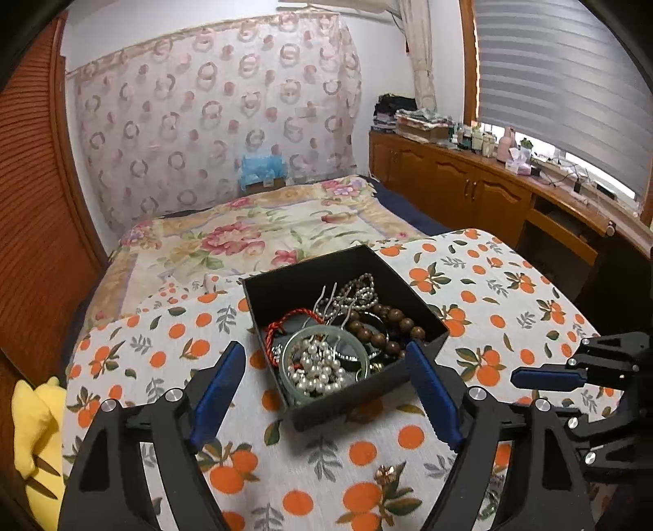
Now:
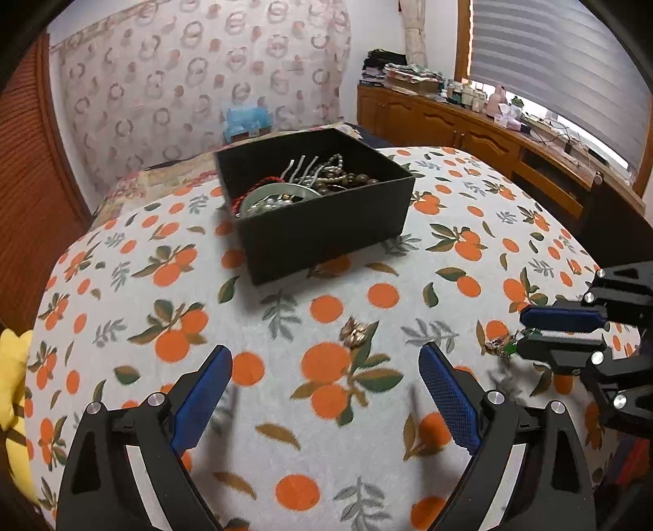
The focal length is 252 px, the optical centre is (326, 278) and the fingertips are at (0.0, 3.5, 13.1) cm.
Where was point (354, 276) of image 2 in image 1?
[386, 420]
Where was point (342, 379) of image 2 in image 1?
[375, 508]
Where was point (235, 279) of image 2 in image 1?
[278, 422]
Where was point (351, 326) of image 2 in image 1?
[384, 470]
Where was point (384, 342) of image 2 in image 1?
[409, 478]
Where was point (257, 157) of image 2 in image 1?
[287, 282]
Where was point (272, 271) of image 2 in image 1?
[314, 421]
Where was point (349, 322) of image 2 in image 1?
[382, 467]
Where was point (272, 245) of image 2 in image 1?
[316, 413]
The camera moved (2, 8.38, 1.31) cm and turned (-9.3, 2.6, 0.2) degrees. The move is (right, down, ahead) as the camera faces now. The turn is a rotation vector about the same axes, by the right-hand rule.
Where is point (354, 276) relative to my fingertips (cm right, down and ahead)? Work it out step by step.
In image 1: (386, 420)
Lens distortion: too large to triangulate
Estimated depth ≈ 17.6 cm
Right of the camera = (x − centre x) × depth ÷ focal length = (354 − 326) × 17.6 ÷ 252 = 2.0 cm
Down from the camera = (y − centre y) × depth ÷ focal length = (276 − 278) × 17.6 ÷ 252 = -0.1 cm
From the fingertips = (right, down, depth) − fingertips = (2.0, -0.1, 17.6) − (0.0, 3.5, 13.1) = (2.0, -3.6, 4.5) cm
Would closing now pinch that exact spot? no
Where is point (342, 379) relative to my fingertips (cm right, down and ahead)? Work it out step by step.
In image 1: (375, 508)
Lens distortion: too large to triangulate
Estimated depth ≈ 12.9 cm
Right of the camera ≈ 0.9 cm
Down from the camera ≈ 5.5 cm
From the fingertips = (right, down, depth) − fingertips = (0.9, 5.5, 12.9) − (0.0, 3.5, 13.1) = (0.9, 2.0, -0.2) cm
Would closing now pinch that exact spot? no
